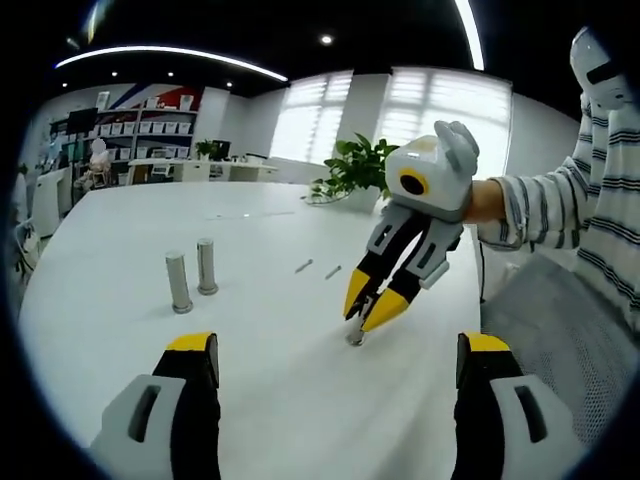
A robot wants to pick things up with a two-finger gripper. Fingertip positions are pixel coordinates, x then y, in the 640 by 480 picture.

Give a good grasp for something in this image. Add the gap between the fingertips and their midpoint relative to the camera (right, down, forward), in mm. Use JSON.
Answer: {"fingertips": [[159, 284], [195, 279]], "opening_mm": 42, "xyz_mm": [-157, 38, 169]}

